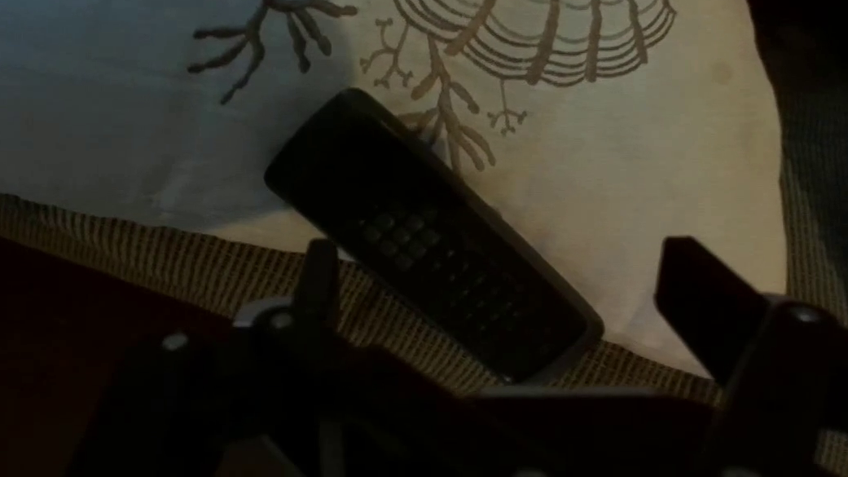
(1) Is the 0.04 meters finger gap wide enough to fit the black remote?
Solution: no
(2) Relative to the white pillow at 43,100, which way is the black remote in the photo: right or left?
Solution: right
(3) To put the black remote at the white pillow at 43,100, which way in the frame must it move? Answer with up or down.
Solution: up
